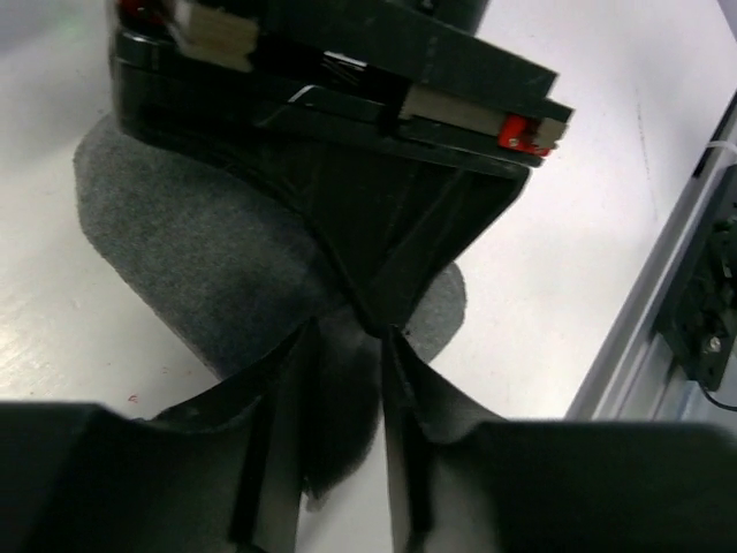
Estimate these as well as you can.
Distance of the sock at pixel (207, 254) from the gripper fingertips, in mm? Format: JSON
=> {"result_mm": 51}
